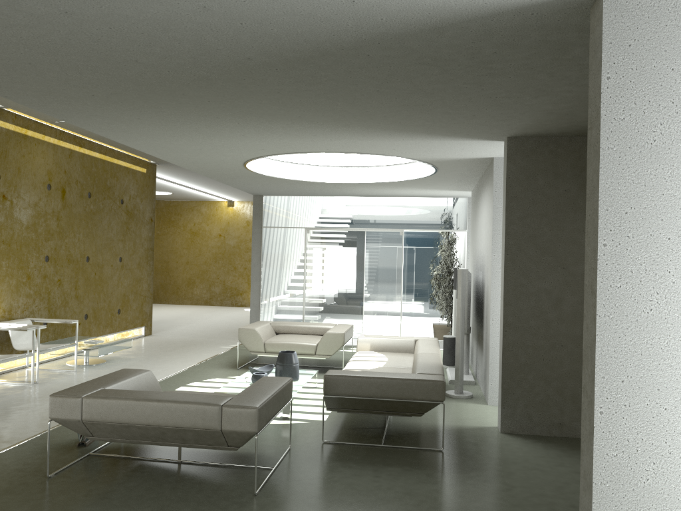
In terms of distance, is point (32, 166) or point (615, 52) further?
point (32, 166)

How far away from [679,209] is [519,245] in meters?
2.96

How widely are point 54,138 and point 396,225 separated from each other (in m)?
5.61

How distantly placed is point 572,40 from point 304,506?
3088 mm

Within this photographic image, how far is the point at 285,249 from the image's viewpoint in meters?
10.8

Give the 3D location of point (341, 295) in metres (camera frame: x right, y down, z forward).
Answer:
(0.02, 0.71, 10.63)

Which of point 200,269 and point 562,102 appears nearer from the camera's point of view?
point 562,102

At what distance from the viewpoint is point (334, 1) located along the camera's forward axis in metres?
2.66

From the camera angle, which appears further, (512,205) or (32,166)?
(32,166)

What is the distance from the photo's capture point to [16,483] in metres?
3.92

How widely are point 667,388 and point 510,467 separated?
230 cm

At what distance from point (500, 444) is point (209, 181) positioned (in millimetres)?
10477

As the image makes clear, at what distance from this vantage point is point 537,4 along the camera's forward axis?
8.66 ft

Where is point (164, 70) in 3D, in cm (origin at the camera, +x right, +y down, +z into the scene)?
(-110, -116, 370)

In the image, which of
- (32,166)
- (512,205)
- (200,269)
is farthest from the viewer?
(200,269)

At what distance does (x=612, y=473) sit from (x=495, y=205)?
14.0 feet

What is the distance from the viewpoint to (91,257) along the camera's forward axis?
930 centimetres

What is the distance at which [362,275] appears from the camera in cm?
1058

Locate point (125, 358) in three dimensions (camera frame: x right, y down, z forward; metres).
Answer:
(-3.19, 1.53, 8.76)

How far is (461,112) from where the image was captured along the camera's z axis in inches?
179

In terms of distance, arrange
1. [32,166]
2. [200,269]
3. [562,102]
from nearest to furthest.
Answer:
[562,102] → [32,166] → [200,269]

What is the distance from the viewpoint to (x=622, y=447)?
2448 millimetres

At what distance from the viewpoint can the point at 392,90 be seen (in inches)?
158
